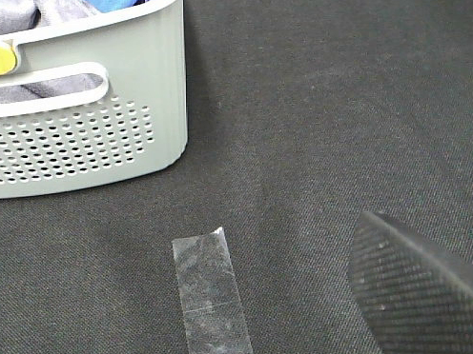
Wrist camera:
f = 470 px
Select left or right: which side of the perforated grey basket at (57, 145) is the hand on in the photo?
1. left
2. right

2

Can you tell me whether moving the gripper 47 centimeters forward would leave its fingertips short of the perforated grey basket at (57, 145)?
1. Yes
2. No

2

